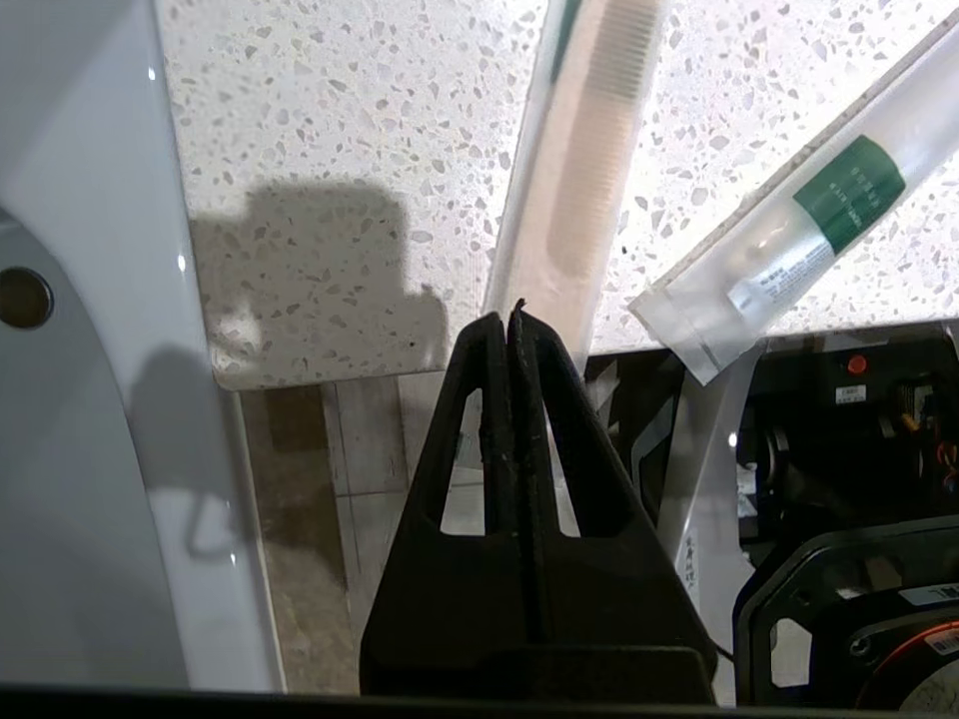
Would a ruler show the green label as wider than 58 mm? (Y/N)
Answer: N
